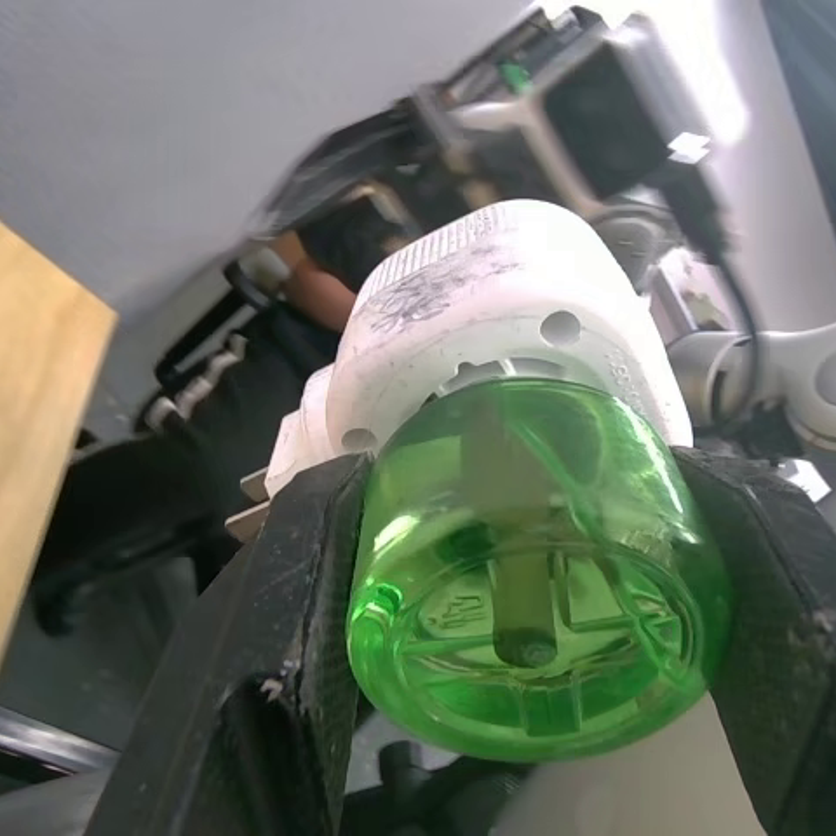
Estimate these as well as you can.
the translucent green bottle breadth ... 1.6 in
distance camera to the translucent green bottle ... 3.0 in
